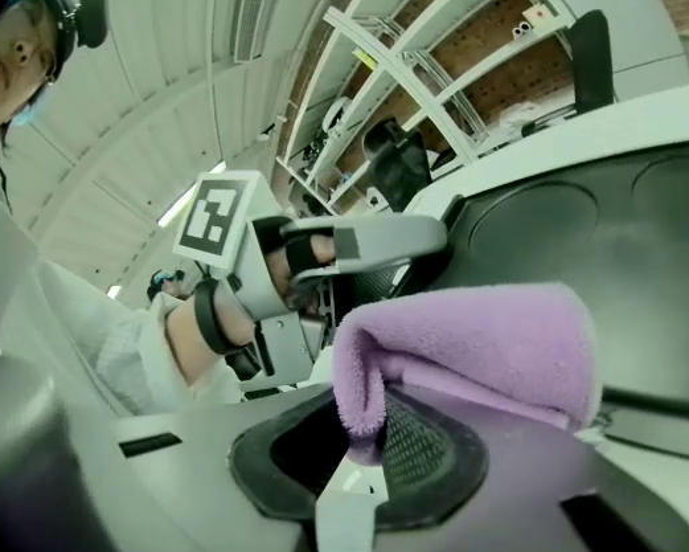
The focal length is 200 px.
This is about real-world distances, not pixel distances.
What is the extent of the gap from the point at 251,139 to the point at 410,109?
2973 millimetres

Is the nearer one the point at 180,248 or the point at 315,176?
the point at 180,248

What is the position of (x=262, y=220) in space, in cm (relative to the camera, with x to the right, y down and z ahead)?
(-4.8, -3.2, 11.2)

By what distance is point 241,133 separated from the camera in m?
2.810

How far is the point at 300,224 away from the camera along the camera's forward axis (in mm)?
118

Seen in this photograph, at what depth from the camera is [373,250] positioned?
0.115m

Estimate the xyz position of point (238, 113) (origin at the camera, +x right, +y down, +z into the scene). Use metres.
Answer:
(-1.606, -2.391, 2.337)

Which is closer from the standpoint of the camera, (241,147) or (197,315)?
(197,315)

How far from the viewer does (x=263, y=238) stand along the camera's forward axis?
0.397 feet

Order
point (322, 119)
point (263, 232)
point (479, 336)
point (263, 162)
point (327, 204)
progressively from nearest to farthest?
point (479, 336) → point (263, 232) → point (322, 119) → point (327, 204) → point (263, 162)

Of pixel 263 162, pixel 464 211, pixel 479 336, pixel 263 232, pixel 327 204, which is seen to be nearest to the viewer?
pixel 479 336

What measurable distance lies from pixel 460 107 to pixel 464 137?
1.895 feet

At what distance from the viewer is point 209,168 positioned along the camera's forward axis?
9.346 ft

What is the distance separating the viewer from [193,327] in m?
0.140

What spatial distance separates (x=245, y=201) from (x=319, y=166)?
2557 mm

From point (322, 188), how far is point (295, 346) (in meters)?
3.303

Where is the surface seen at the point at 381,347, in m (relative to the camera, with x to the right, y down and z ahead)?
(0.018, 0.036, 0.095)

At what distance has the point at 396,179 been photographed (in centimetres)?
111.9

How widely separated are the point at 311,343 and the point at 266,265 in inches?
2.35

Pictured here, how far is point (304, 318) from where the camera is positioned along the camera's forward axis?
13.4 cm

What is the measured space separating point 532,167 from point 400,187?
3.260ft

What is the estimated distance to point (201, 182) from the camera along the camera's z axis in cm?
12.2

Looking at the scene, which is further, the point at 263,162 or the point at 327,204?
the point at 263,162
